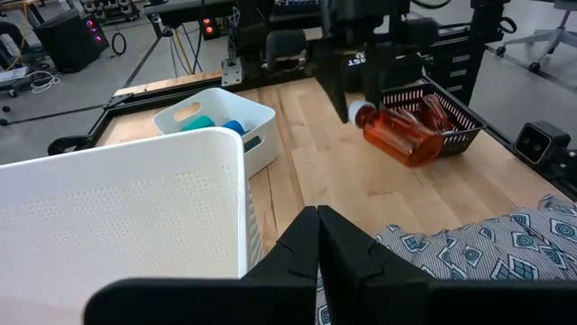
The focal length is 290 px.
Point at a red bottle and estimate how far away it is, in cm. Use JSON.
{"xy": [393, 132], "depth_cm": 27.8}
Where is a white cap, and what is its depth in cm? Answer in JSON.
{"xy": [357, 104], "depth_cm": 31.6}
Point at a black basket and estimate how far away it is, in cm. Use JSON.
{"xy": [401, 98], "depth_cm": 53.0}
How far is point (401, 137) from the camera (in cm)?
27.1
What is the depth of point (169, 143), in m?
0.173
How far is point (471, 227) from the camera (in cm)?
29.3
